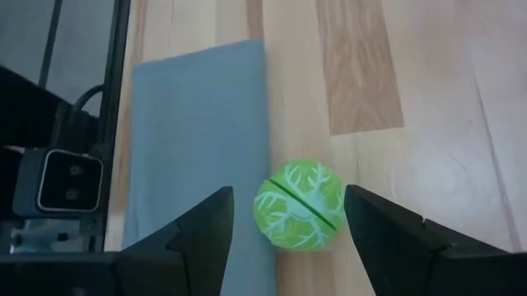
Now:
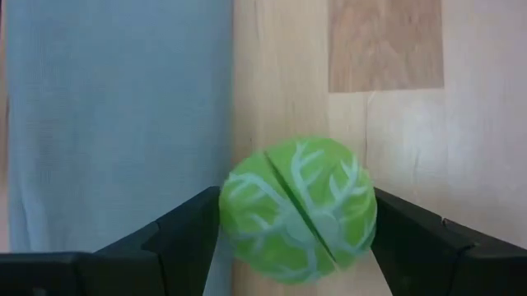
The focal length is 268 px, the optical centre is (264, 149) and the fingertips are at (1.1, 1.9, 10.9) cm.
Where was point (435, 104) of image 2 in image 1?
[400, 137]
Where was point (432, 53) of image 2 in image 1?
[394, 106]
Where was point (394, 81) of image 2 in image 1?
[372, 125]
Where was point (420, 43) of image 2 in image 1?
[385, 99]
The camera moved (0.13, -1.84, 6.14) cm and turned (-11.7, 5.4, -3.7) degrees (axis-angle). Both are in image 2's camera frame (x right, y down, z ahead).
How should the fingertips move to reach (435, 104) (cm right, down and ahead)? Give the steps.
Same point in image 1: (400, 137)
Lens distortion: small
With the camera's turn undone = (400, 137) rotated by (11.7, -5.4, 3.7) degrees = (375, 91)
Disparity in x = 375 − 435 = -60 px
Pixels from centre = 375 − 264 = 111 px
Depth = (focal length × move right − pixels from centre × move ahead) / disparity = (268 × 0.13 − 111 × 6.14) / (-60) = (34.84 − 681.54) / (-60) = -646.7 / (-60) = 10.8 cm
Right of the camera = (x − centre x) × depth / focal length = (435 − 264) × 10.8 / 268 = 6.9 cm
Down from the camera = (y − centre y) × depth / focal length = (104 − 149) × 10.8 / 268 = -1.8 cm
From the fingertips = (right, down, depth) − fingertips = (6.9, -1.8, 10.8) − (1.1, 1.9, 10.9) = (5.8, -3.7, -0.1) cm
Between the fingers? no
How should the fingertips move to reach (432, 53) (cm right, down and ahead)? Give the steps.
Same point in image 1: (394, 106)
Lens distortion: small
With the camera's turn undone = (394, 106) rotated by (11.7, -5.4, 3.7) degrees = (374, 58)
Disparity in x = 374 − 432 = -58 px
Pixels from centre = 374 − 264 = 110 px
Depth = (focal length × move right − pixels from centre × move ahead) / disparity = (268 × 0.13 − 110 × 6.14) / (-58) = (34.84 − 675.4) / (-58) = -640.56 / (-58) = 11.0 cm
Right of the camera = (x − centre x) × depth / focal length = (432 − 264) × 11.0 / 268 = 6.9 cm
Down from the camera = (y − centre y) × depth / focal length = (53 − 149) × 11.0 / 268 = -3.9 cm
From the fingertips = (right, down, depth) − fingertips = (6.9, -3.9, 11.0) − (1.1, 1.9, 10.9) = (5.8, -5.8, 0.1) cm
Between the fingers? no
